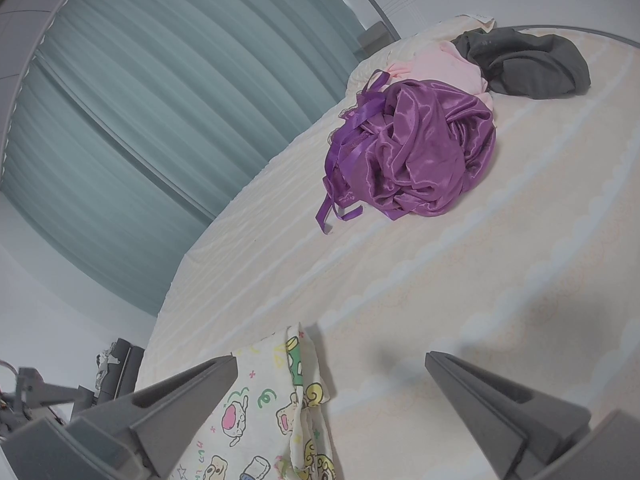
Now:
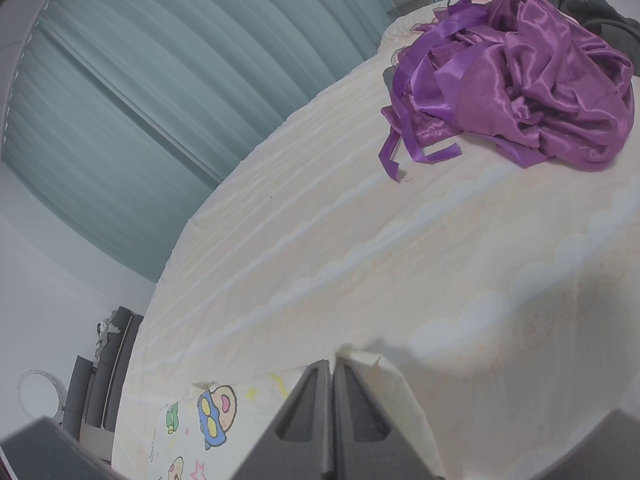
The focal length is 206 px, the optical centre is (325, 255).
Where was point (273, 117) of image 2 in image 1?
[258, 158]
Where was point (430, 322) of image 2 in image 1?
[327, 312]
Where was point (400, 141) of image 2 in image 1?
[332, 203]
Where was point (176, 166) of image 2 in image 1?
[172, 204]
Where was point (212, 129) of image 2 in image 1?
[203, 170]
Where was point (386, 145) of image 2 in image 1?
[322, 208]
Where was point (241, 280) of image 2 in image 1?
[235, 302]
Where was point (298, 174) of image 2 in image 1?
[273, 223]
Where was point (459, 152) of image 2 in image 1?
[361, 212]
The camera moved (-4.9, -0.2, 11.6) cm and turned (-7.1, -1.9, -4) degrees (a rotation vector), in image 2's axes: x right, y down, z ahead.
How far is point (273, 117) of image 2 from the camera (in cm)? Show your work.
Same point in image 1: (258, 158)
Lens distortion: too large to triangulate
Depth by eye ~ 110.7 cm
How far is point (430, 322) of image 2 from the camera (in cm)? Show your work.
Same point in image 1: (327, 312)
Lens distortion: too large to triangulate
Depth by eye ~ 9.8 cm
